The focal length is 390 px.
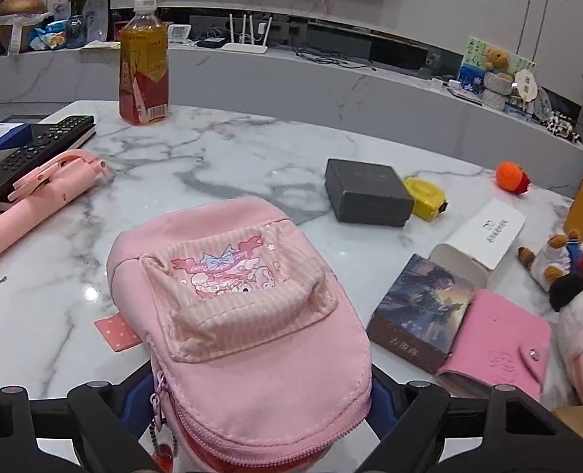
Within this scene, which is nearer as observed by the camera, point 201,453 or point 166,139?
point 201,453

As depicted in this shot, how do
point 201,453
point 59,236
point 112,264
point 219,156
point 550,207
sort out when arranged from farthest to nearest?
point 550,207 > point 219,156 > point 59,236 > point 112,264 > point 201,453

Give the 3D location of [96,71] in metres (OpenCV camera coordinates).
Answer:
(-0.949, -0.849, 1.668)

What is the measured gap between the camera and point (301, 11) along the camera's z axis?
5.523 feet

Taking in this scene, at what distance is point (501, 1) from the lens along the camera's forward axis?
146.6 cm

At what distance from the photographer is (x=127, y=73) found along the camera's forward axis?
470 mm

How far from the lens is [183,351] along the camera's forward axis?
0.377ft

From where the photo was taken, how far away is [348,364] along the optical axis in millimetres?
123

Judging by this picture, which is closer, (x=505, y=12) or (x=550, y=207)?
(x=550, y=207)

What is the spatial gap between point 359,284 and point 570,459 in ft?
0.82

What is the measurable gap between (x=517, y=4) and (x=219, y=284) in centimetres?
211.4

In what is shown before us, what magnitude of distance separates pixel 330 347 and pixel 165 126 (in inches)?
18.64

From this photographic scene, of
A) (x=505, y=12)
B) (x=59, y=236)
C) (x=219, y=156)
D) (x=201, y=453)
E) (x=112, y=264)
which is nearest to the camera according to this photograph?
(x=201, y=453)

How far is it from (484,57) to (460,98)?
315 millimetres

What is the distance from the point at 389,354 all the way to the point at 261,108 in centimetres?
163.1

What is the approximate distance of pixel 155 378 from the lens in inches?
4.66

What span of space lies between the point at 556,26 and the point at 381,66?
101.1 cm

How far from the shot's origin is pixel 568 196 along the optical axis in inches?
67.02

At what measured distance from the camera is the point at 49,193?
0.30 metres

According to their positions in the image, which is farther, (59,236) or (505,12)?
(505,12)

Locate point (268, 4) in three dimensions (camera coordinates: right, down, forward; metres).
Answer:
(-0.089, -1.134, 1.681)

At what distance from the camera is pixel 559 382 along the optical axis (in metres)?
0.24

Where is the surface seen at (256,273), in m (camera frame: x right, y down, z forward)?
(-0.013, 0.013, 0.141)
